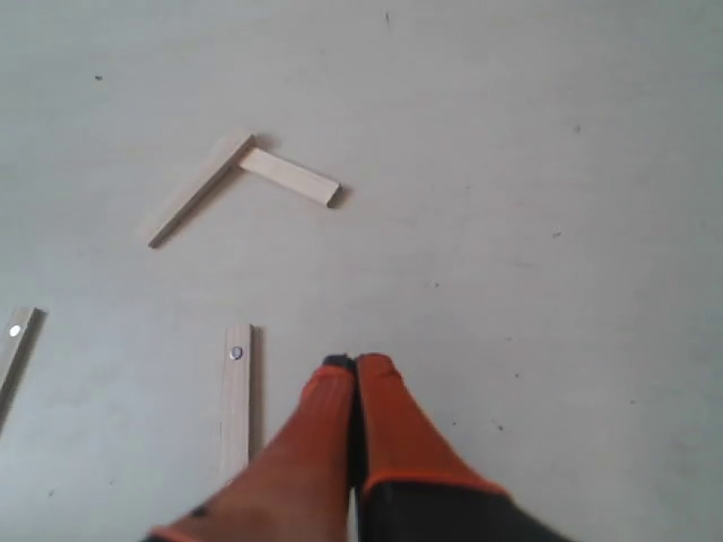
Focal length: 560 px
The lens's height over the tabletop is 306 mm.
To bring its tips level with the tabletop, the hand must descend 188 mm.
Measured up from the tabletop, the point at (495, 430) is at 0 mm.
